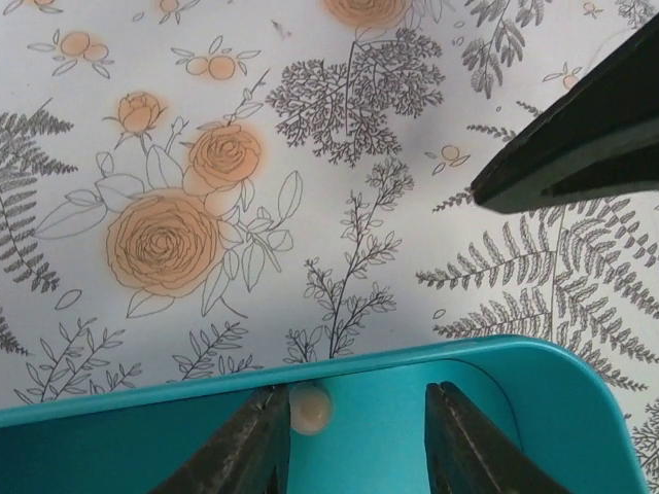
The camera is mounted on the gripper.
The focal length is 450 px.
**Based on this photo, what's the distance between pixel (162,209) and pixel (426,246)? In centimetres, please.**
About 9.9 cm apart.

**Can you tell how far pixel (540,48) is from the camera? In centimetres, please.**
That's 20.4 cm.

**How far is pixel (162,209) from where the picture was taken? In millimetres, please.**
166 mm, roughly.

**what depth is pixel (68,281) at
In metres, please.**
Roughly 0.155 m.

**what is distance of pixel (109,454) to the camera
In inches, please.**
Somewhere near 5.0 in.

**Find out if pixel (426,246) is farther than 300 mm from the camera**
No

